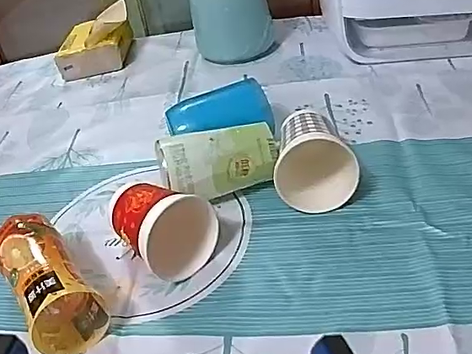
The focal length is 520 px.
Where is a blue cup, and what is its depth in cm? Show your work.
Pixel: (239, 104)
Endpoints: (171, 106), (269, 104)
Apparent size = sqrt((269 - 171)^2 + (106 - 104)^2) = 98 px
Actual size ≈ 10.0 cm
Distance from the camera = focal length * actual size / apparent size = 520 * 10.0 / 98 = 53.1 cm
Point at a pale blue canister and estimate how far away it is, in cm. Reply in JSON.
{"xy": [230, 13], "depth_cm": 64.6}
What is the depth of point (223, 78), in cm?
66.7
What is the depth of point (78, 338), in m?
0.389
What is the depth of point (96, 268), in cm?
45.0
